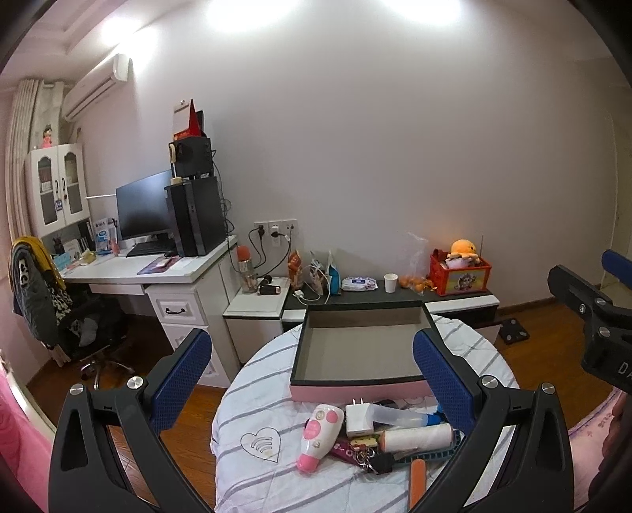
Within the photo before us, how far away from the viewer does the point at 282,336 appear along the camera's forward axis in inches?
21.60

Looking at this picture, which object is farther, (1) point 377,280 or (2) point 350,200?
(1) point 377,280

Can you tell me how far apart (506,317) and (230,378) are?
1.92 meters

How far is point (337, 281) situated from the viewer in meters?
1.24

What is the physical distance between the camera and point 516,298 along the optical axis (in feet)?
4.26

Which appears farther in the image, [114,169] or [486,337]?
[114,169]

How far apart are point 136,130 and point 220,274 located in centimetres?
120.0

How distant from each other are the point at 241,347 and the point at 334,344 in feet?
2.89

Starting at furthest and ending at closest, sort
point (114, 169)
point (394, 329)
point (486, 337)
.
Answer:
1. point (114, 169)
2. point (486, 337)
3. point (394, 329)

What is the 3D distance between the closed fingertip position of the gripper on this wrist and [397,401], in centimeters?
32.9

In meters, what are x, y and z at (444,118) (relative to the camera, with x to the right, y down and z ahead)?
(0.726, -0.763, 0.998)

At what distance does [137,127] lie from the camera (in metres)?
1.15

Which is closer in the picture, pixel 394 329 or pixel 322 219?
pixel 394 329

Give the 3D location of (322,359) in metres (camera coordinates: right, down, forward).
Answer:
(0.026, 0.201, 0.462)

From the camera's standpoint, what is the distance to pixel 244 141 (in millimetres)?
1174

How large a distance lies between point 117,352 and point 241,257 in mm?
1341

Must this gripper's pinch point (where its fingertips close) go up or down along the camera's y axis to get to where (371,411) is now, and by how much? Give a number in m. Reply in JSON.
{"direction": "down", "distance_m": 0.184}

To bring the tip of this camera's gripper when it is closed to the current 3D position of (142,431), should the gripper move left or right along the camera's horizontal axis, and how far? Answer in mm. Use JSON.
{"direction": "left", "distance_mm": 46}

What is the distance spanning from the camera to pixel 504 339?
118.3cm

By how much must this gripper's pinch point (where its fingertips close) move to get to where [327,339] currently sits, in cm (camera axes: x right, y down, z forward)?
(3.8, 14.2, 38.6)

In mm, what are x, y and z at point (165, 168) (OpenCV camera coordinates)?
(-899, -568, 1247)

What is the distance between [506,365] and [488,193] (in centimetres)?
116.1

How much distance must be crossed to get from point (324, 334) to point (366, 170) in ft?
3.04

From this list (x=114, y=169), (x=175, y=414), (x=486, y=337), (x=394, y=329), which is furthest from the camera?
(x=114, y=169)

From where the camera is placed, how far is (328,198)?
49.06 inches

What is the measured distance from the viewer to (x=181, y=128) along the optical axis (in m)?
0.93

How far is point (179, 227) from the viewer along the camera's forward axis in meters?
1.03
